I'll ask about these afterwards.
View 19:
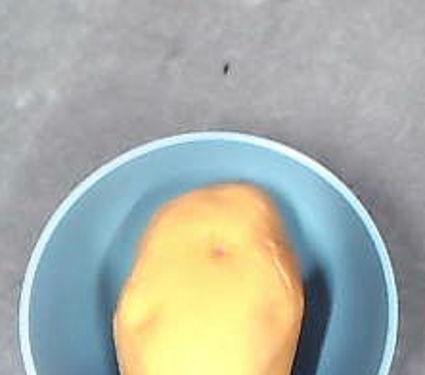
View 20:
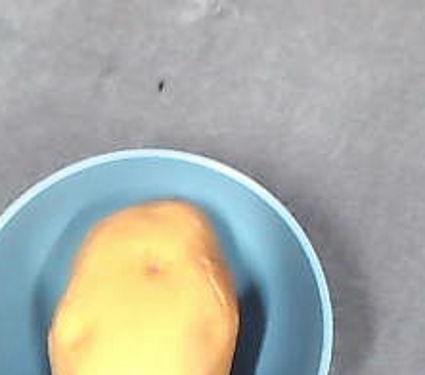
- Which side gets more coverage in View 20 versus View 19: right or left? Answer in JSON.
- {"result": "right"}
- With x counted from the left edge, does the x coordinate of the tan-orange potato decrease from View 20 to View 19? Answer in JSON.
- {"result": "no"}
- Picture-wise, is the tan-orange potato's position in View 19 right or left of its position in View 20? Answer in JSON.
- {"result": "right"}
